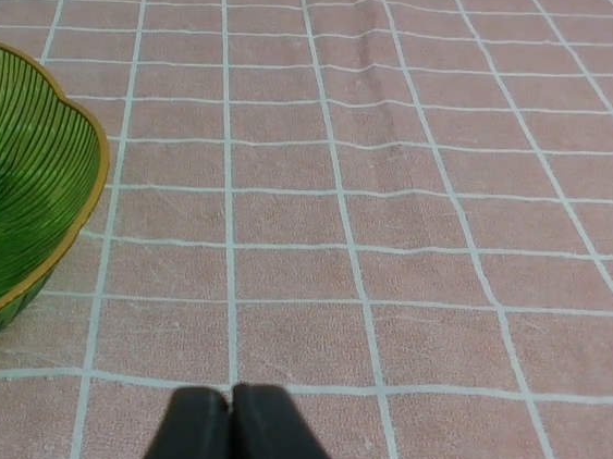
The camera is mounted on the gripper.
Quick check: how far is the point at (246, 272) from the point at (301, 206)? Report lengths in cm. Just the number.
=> 5.1
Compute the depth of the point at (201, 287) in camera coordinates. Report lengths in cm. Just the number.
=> 35.4
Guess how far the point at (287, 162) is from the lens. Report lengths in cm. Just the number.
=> 43.1
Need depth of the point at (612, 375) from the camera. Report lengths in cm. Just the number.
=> 33.9
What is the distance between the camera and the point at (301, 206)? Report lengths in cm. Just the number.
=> 40.5
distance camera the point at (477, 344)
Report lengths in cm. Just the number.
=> 34.7
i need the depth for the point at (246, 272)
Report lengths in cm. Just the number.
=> 36.5
